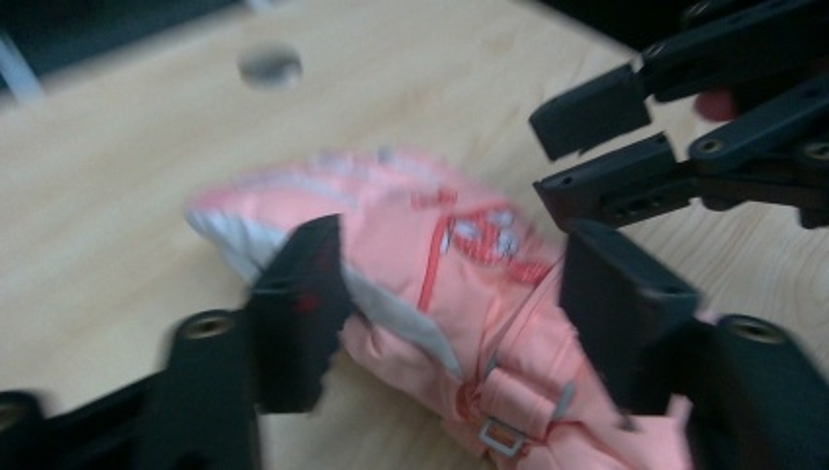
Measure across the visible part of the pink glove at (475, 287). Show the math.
True size ~ 8.2 cm
Opposite edges: (399, 388), (525, 223)
Size in pixels = sqrt((525 - 399)**2 + (388 - 223)**2) = 208 px
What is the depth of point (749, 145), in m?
0.115
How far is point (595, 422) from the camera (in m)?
0.136
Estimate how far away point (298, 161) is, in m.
0.265
